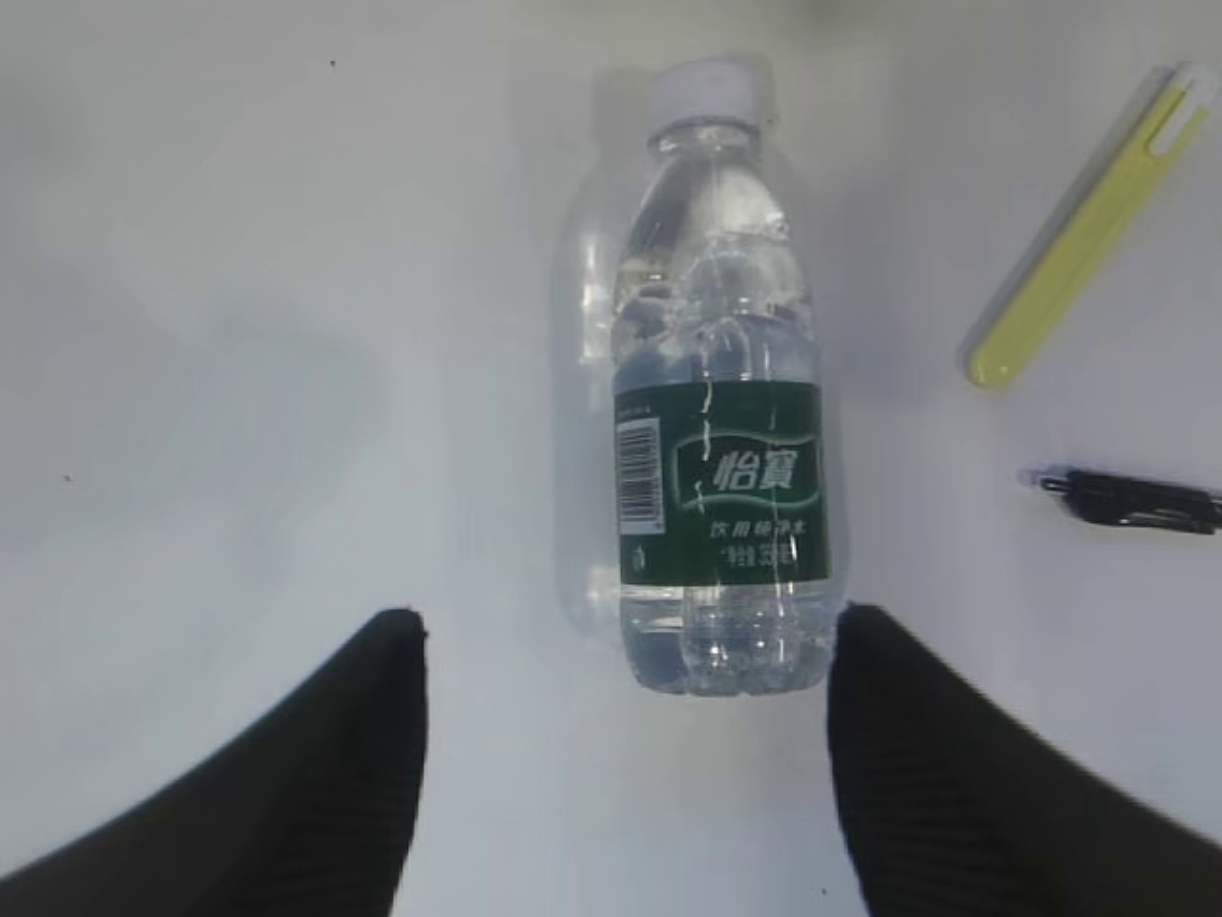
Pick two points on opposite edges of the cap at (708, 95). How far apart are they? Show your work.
Actual span ≈ 3.1 cm
Edge pixels: (649, 101), (755, 91)
Span in pixels = √((755 − 649)² + (101 − 91)²) = 106 px
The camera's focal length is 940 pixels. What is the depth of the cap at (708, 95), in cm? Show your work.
Depth = focal length × actual span ÷ span in pixels = 940 × 3.1 ÷ 106 = 27.5 cm
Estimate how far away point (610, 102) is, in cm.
31.2
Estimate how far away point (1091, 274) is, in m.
0.313
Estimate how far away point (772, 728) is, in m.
0.297
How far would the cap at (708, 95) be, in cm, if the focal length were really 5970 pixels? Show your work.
Depth = focal length × actual span ÷ span in pixels = 5970 × 3.1 ÷ 106 = 174.6 cm
